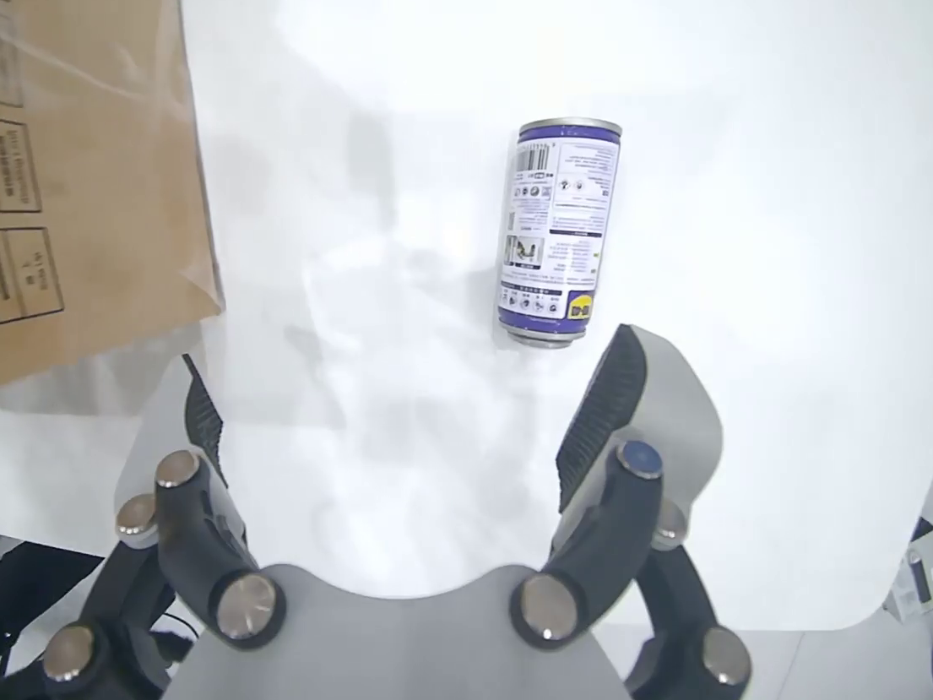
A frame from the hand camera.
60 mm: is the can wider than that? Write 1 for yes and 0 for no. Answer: 0
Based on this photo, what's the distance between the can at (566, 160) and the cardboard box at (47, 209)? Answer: 209 mm.
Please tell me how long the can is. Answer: 104 mm.
